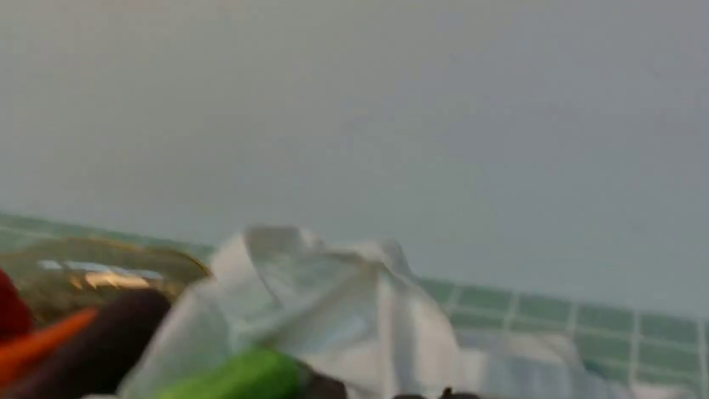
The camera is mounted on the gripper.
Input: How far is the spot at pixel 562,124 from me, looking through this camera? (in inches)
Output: 19
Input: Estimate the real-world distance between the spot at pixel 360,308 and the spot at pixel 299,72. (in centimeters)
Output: 18
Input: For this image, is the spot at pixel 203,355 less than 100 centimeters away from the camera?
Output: Yes.
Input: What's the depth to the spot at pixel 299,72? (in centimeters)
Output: 53
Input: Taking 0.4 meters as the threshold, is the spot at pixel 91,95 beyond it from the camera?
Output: Yes.
